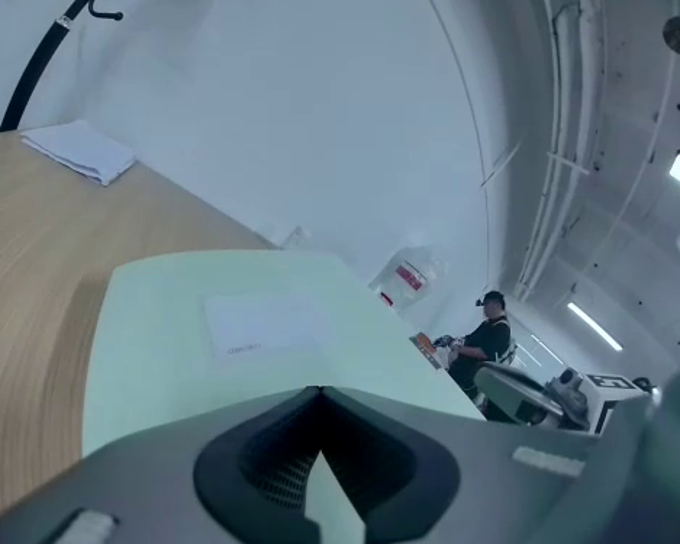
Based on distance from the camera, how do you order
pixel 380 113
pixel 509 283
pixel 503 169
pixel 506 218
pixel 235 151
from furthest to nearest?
1. pixel 509 283
2. pixel 506 218
3. pixel 503 169
4. pixel 380 113
5. pixel 235 151

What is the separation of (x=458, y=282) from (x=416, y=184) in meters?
1.644

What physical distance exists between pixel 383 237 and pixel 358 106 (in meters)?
0.706

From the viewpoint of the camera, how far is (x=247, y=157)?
667mm

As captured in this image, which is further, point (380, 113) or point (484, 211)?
point (484, 211)

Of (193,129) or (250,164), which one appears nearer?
(193,129)

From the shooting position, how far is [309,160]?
795mm

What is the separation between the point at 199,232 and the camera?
17.27 inches

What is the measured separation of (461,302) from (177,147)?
340.4 centimetres

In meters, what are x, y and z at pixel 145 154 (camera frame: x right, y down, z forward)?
(-0.577, -0.372, 0.475)

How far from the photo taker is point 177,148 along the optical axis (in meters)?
0.525

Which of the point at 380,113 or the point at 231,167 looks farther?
the point at 380,113

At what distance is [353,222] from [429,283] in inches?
25.68

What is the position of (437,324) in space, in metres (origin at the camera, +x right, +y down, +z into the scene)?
(1.356, 0.710, 2.906)

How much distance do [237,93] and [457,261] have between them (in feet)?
7.090

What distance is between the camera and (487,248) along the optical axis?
91.82 inches

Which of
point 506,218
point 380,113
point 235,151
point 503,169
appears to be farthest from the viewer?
point 506,218

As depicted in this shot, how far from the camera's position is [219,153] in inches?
23.98

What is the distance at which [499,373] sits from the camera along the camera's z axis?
0.665ft

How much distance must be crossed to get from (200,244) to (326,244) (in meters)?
0.718

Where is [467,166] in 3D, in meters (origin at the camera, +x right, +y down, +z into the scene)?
(0.872, -0.717, 1.332)

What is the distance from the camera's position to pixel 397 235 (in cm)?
134.7

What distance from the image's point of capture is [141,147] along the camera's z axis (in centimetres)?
45.6
